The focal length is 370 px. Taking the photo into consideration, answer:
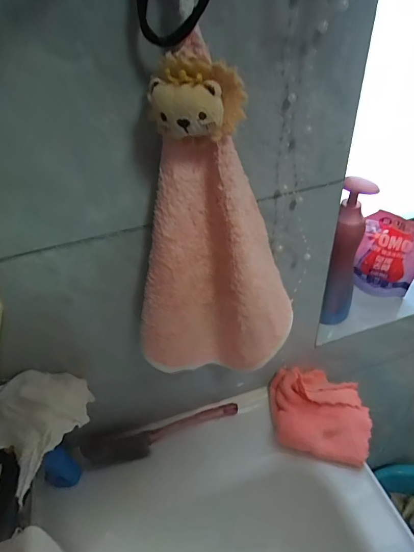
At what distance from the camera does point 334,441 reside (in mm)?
526

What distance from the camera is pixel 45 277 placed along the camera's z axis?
352 millimetres

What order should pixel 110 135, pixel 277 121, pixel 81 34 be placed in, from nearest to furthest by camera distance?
pixel 81 34 → pixel 110 135 → pixel 277 121

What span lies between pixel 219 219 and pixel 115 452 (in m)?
0.391

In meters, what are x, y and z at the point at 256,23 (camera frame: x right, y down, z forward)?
(0.035, -0.181, 0.265)

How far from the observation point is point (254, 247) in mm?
361

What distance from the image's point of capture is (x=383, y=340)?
66.4cm

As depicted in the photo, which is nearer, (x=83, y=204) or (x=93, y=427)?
(x=83, y=204)

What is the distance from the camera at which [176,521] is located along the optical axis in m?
0.523

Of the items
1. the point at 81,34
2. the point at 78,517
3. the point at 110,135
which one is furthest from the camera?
the point at 78,517

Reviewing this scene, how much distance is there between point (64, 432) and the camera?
391 millimetres

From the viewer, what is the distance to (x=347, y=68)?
1.036ft

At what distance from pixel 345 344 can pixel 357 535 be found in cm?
26.3

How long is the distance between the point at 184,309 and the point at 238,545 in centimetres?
36.9

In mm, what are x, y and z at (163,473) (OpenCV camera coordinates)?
(-63, 288, 538)

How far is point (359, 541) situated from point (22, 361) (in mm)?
482

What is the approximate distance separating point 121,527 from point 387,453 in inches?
42.88

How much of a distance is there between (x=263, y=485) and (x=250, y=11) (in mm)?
560

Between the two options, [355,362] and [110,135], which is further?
[355,362]

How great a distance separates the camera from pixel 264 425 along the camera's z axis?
0.560 metres

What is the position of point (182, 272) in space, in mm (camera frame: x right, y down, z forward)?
(-24, -3, 357)

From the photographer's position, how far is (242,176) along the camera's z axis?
0.325 metres

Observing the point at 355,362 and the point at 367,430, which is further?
the point at 355,362
